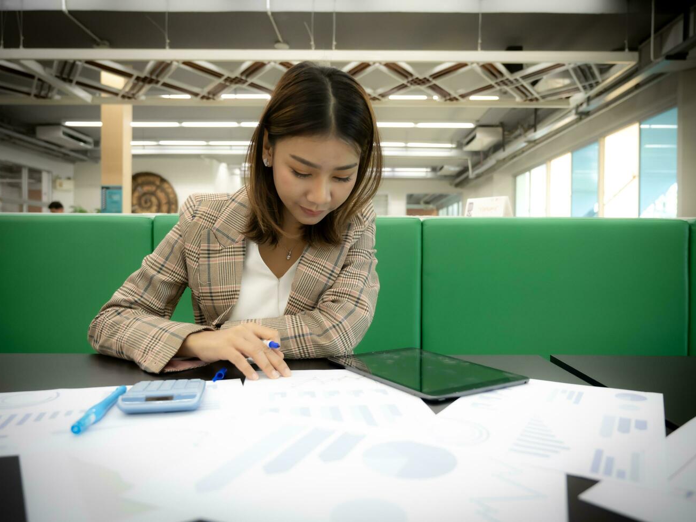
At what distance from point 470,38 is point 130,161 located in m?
4.07

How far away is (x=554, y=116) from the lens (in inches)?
281

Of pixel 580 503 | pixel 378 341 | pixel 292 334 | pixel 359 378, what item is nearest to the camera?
pixel 580 503

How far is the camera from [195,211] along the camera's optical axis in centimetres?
103

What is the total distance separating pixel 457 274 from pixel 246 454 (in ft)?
4.24

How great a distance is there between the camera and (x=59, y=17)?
476 centimetres

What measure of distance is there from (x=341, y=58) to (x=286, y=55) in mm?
396

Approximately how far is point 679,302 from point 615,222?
13.8 inches

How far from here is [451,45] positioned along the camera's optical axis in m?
5.32

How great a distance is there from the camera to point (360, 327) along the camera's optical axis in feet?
2.97

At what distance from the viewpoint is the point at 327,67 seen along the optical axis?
0.94 m

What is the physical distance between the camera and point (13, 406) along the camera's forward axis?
1.75 ft

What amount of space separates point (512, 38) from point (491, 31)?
30 cm

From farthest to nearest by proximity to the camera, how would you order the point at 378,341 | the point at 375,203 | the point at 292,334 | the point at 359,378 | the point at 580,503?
the point at 375,203 → the point at 378,341 → the point at 292,334 → the point at 359,378 → the point at 580,503

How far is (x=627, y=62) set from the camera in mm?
3485

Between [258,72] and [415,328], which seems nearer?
[415,328]

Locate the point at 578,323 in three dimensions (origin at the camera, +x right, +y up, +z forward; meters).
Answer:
(0.80, -0.22, 1.57)

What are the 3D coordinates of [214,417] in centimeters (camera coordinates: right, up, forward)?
(-14, -17, 49)

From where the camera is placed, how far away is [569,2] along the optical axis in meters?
3.87

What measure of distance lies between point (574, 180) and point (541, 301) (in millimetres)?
6647

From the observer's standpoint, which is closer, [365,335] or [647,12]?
[365,335]

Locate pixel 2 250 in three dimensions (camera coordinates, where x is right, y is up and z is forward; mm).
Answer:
(-1172, 35, 1558)

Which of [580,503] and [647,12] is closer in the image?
[580,503]
